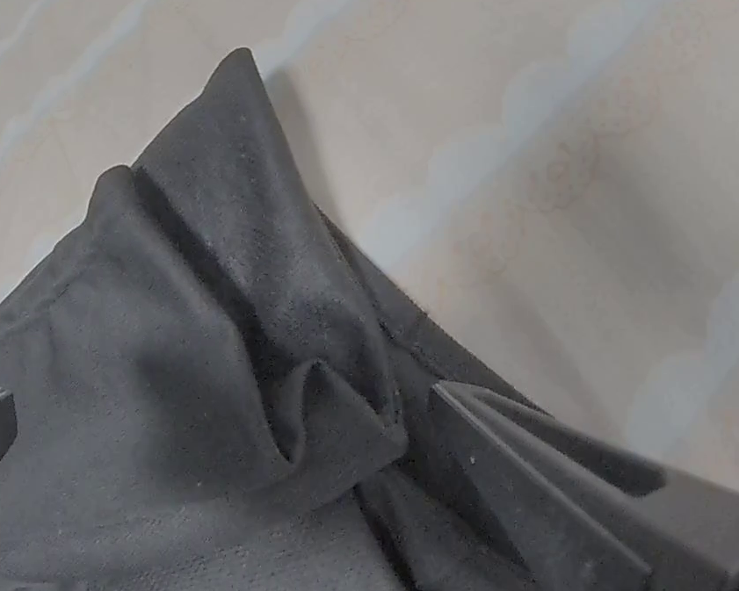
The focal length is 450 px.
[request] Report the depth value at the spot at (335,120). Report lengths in centimeters.
[reply] Approximately 13.1 centimeters.
[request] Report the depth value at the spot at (454,188). Report lengths in centimeters.
[reply] Approximately 12.3 centimeters.
[request] Report the depth value at the spot at (489,331). Report lengths in centimeters.
[reply] Approximately 11.7 centimeters.
[request] Report the depth value at the spot at (534,146). Report lengths in centimeters.
[reply] Approximately 12.0 centimeters.
[request] Report the depth value at the spot at (227,121). Report lengths in centimeters.
[reply] Approximately 11.3 centimeters.
